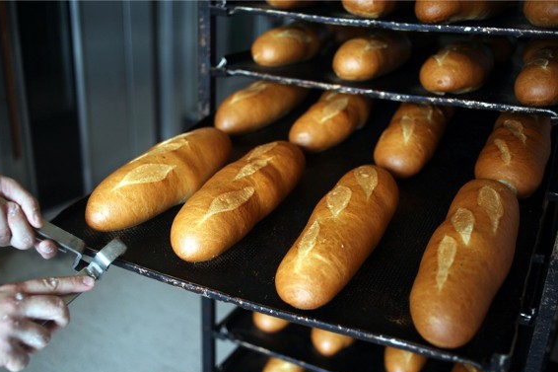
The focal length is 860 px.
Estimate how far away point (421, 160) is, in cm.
120.4
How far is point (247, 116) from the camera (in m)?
1.309
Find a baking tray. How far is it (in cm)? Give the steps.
Position in the image: (385, 263)
Edge pixels: (54, 220), (531, 248)
Size in the image = sqrt((531 - 54)^2 + (248 - 220)^2) = 478 px
True size ≈ 58.4 cm
Depth = focal length * true size / size in the image = 860 * 58.4 / 478 = 105.1 cm
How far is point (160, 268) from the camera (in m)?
1.019
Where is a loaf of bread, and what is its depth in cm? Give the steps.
Position in the image: (464, 263)
Edge pixels: (433, 342), (498, 183)
Size in the image = sqrt((498 - 433)^2 + (342 - 183)^2) = 172 px
True size ≈ 19.6 cm
Depth = focal length * true size / size in the image = 860 * 19.6 / 172 = 98.0 cm
